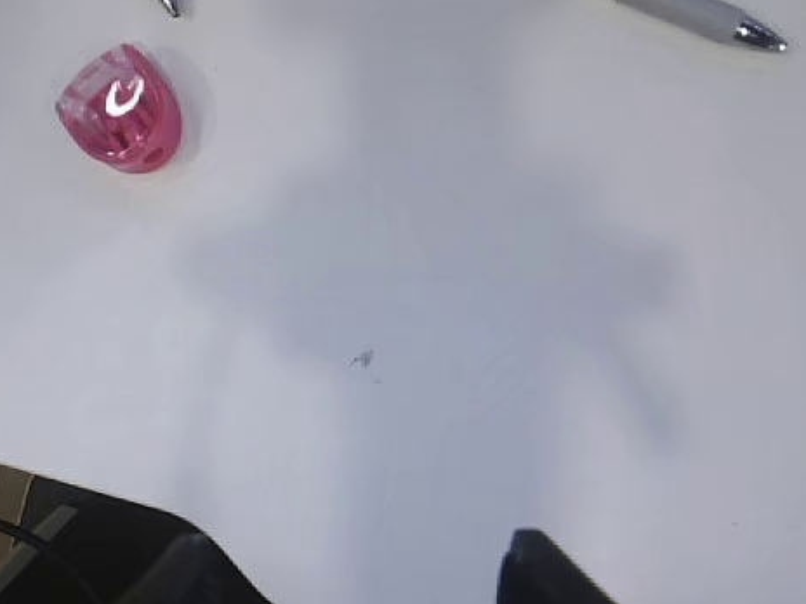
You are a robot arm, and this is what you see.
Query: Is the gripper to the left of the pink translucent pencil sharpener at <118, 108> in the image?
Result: no
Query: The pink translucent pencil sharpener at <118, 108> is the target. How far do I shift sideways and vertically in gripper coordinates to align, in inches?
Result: Left: 3.0 inches, up: 1.4 inches.
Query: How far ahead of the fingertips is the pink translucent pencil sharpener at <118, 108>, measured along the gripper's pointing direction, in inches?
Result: About 8.2 inches.
